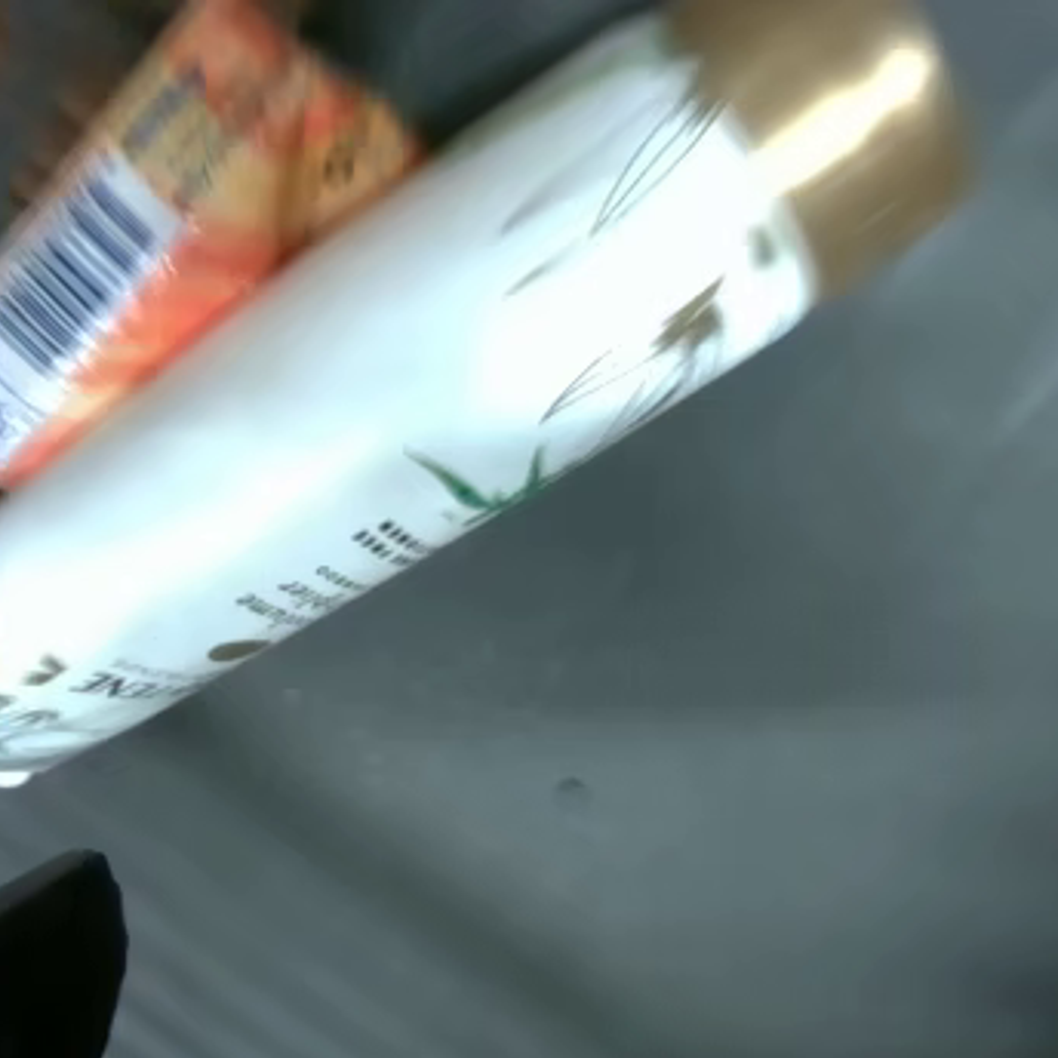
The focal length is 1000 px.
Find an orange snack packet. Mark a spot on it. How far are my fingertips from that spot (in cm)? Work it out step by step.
Where the fingertips would meet: pixel (592, 910), depth ≈ 9.5 cm
Orange snack packet: pixel (241, 149), depth ≈ 13.2 cm
Forward = object depth − fingertip depth = 13.2 − 9.5 = 3.7 cm
Right of the fingertips ≈ -4.7 cm
Down from the fingertips ≈ -8.8 cm
Straight-line distance = √(forward² + right² + down²) = √(3.7² + (-4.7)² + (-8.8)²) = 10.6 cm
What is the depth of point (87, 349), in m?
0.138
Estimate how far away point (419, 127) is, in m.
0.178
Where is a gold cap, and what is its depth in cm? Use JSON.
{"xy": [822, 66], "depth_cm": 12.3}
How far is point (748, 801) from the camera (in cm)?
20.1
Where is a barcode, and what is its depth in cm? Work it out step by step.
Pixel: (84, 266)
Opposite edges: (38, 240), (120, 299)
Span in pixels = √((120 − 38)² + (299 − 240)²) = 101 px
Physical span ≈ 1.3 cm
Distance = focal length × physical span ÷ span in pixels = 1000 × 1.3 ÷ 101 = 12.9 cm
